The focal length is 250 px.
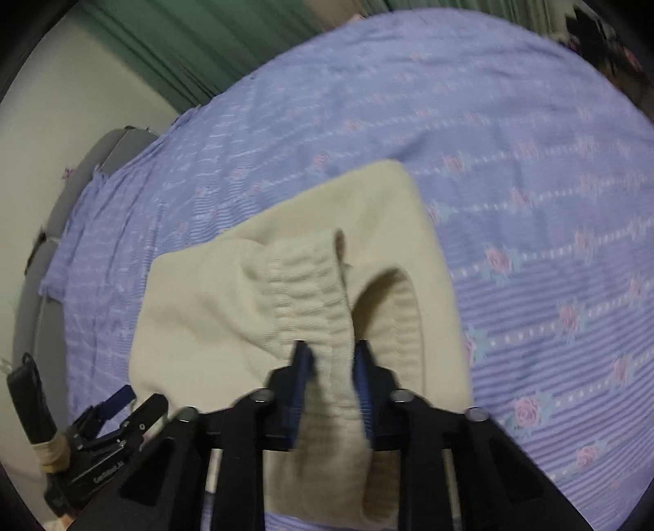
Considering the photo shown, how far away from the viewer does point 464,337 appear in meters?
0.137

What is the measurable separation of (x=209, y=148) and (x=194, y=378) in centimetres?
46.2

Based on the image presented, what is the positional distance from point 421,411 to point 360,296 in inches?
2.92

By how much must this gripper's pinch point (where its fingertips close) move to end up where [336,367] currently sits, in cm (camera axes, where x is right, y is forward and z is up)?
(0.1, -1.7, -0.4)

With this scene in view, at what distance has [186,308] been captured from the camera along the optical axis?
7.36 inches

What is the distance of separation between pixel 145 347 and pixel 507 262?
331 mm

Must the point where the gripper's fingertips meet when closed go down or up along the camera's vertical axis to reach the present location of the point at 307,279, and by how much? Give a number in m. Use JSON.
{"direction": "up", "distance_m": 0.037}

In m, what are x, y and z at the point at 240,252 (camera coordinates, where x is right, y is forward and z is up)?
(-0.065, 0.173, 0.020)

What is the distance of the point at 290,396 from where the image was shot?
0.264 feet

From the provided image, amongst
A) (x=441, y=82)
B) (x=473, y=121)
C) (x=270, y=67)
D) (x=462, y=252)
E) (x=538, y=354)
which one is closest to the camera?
(x=538, y=354)

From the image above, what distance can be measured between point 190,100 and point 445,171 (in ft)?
7.742

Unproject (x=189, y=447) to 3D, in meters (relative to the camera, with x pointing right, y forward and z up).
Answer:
(-0.039, 0.050, -0.046)

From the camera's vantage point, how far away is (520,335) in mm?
121

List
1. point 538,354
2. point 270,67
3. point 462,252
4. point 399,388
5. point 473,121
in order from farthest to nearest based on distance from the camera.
point 270,67, point 473,121, point 462,252, point 538,354, point 399,388

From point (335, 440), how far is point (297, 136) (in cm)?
33.2

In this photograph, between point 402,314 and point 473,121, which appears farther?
point 473,121

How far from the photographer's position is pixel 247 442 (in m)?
0.055

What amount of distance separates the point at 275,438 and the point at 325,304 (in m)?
0.070

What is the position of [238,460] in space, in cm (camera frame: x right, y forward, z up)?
(-2.3, 4.8, -4.5)

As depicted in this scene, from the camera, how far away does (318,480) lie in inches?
3.69

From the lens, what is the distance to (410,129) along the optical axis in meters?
0.218

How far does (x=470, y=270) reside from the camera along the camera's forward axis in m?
0.150

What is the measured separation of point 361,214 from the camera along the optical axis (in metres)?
0.170

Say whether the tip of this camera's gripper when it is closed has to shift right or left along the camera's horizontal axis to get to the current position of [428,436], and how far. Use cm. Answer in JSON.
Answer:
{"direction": "right", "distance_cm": 2.6}

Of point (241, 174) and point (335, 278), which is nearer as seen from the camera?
point (335, 278)

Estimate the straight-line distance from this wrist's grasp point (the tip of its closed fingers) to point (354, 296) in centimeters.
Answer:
3.0

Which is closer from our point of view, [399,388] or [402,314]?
[399,388]
